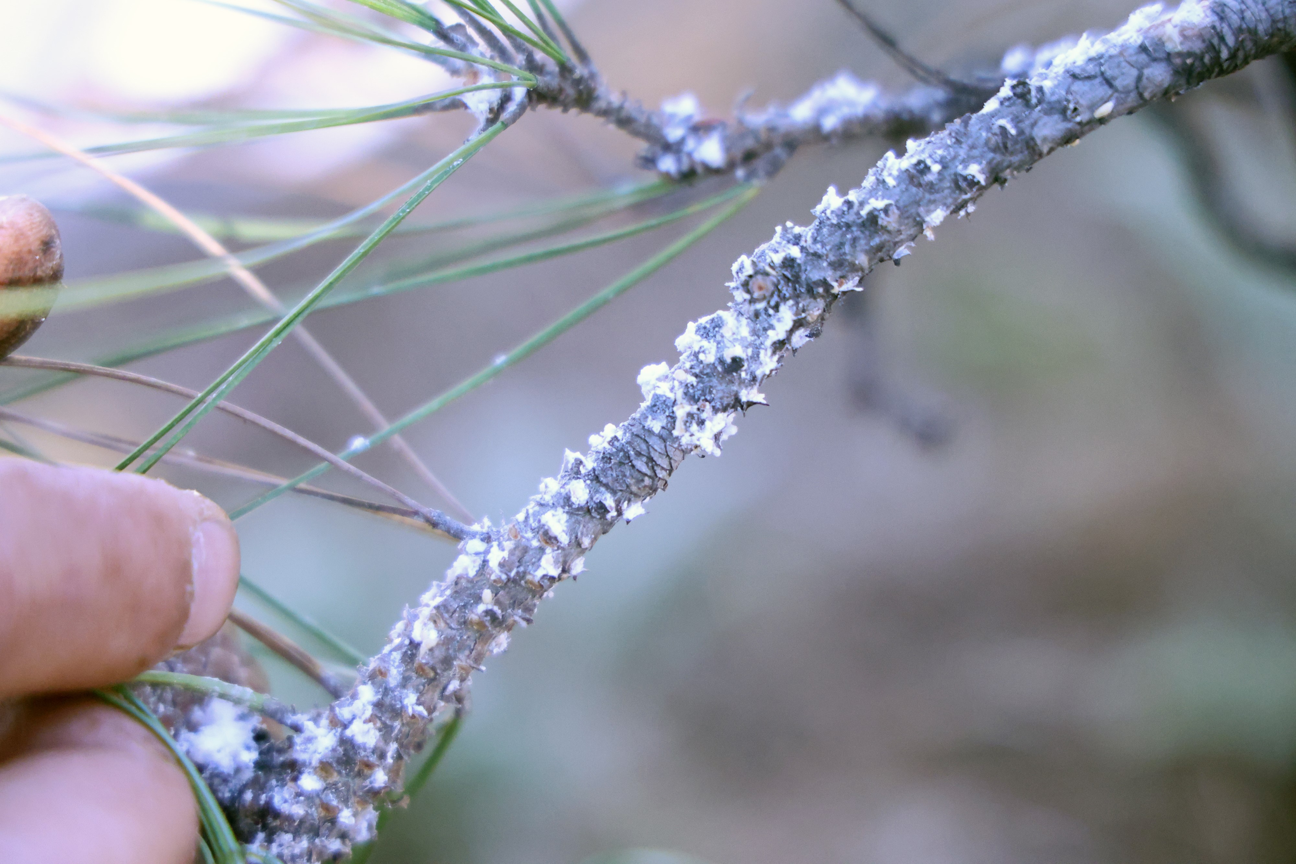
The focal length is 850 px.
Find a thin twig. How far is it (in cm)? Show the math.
Position in the image: (289, 652)
Edge pixels: (230, 610), (345, 692)
Apparent span = √((345 − 230)² + (692 − 610)²) = 141 px
Physical span ≈ 1.2 cm
Distance = focal length × physical span / apparent span = 850 × 1.2 / 141 = 7.2 cm
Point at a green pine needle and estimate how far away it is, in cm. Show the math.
Position in the image: (525, 347)
Edge pixels: (234, 518), (758, 188)
Apparent span = √((758 − 234)² + (518 − 188)²) = 619 px
Physical span ≈ 5.1 cm
Distance = focal length × physical span / apparent span = 850 × 5.1 / 619 = 7.0 cm
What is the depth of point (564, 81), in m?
0.068
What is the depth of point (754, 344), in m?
0.056
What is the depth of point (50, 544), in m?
0.047
